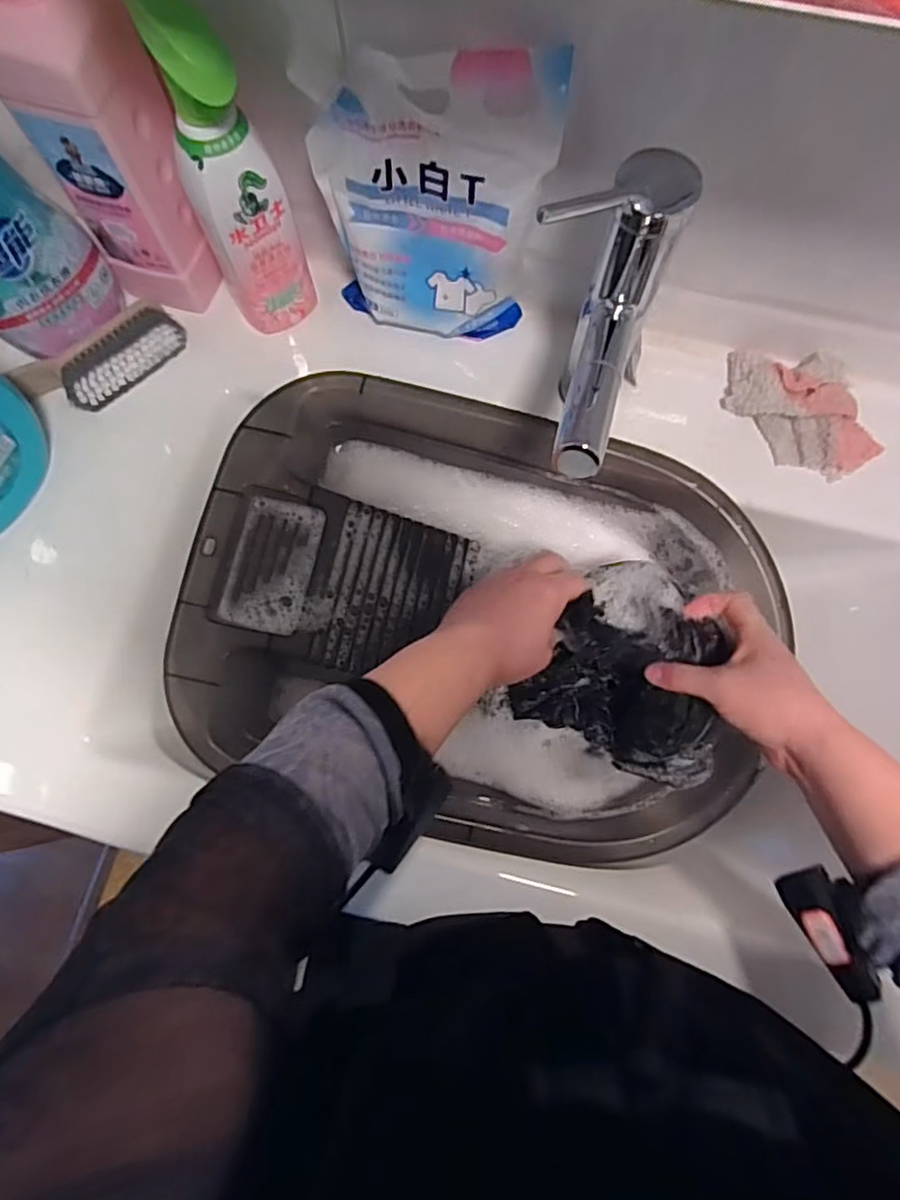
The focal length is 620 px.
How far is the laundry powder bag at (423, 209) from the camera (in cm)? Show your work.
Edge pixels: (443, 52), (443, 338)
Real size ≈ 20.2 cm
Size in the image = 338 - 52 = 286 px
Distance = focal length · real size / size in the image = 620 · 20.2 / 286 = 43.8 cm
